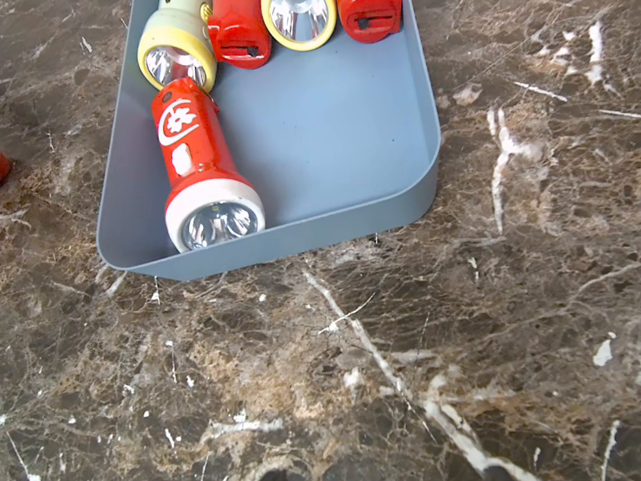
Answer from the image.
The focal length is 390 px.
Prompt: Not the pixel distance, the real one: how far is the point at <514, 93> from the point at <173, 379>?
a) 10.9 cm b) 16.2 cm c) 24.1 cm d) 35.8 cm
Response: c)

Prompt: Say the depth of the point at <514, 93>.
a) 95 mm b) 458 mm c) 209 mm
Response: c)

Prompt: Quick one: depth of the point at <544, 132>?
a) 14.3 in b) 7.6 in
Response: b)

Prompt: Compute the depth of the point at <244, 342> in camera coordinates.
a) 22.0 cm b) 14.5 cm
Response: a)

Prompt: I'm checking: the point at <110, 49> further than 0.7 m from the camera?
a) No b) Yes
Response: a)

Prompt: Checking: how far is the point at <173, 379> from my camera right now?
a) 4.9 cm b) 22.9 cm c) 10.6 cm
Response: b)

